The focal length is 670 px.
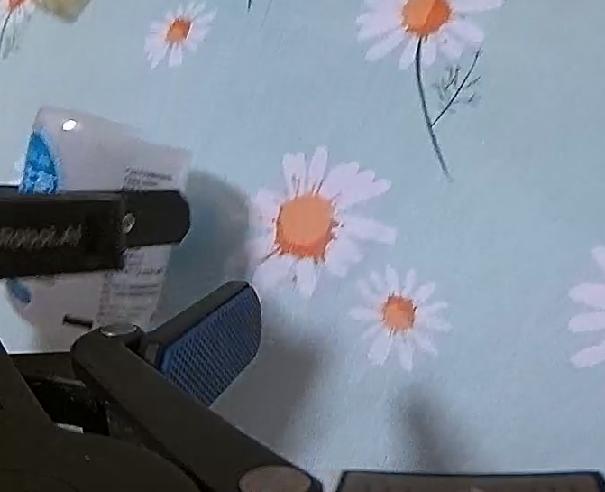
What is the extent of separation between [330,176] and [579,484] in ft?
0.694

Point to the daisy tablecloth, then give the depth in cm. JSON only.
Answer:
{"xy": [550, 134], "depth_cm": 23.1}

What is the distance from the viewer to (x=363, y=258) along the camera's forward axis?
0.812ft

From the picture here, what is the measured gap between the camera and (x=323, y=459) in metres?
0.233

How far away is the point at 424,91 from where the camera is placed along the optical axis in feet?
0.845

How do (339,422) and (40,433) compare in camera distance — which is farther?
(339,422)

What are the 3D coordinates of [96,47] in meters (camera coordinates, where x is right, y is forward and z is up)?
(-0.117, 0.345, 0.102)

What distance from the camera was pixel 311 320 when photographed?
24.9cm

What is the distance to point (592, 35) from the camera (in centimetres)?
23.4

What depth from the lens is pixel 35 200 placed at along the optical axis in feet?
0.505

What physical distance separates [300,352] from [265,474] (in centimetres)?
18.2

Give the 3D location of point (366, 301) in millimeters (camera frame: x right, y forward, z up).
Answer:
(23, 242, -20)

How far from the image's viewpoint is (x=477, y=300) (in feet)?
0.741

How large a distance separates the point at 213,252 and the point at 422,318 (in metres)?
0.091

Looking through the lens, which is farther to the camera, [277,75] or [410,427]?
[277,75]

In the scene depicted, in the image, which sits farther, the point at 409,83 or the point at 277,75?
the point at 277,75

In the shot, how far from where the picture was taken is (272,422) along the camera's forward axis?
0.244 meters

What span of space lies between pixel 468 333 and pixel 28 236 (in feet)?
0.475
